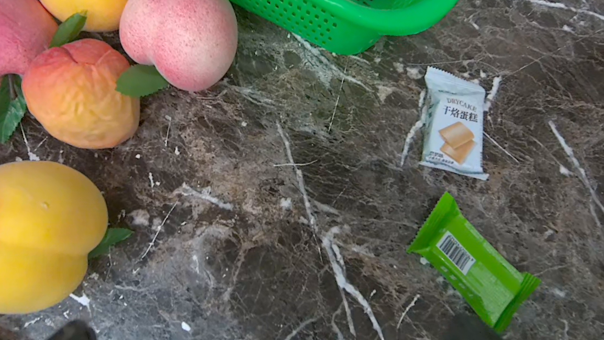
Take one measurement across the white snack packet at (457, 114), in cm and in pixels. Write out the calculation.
Real size ≈ 8.3 cm
Edges: (454, 172), (459, 78)
Size in pixels = sqrt((459 - 454)^2 + (172 - 78)^2) = 94 px
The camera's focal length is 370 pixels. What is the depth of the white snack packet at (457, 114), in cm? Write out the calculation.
Depth = focal length * real size / size in pixels = 370 * 8.3 / 94 = 32.7 cm
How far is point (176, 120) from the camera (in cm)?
29.9
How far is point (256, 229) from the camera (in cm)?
27.7
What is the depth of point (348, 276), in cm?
27.2
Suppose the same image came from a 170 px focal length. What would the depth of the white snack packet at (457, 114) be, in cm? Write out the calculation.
Depth = focal length * real size / size in pixels = 170 * 8.3 / 94 = 15.0 cm
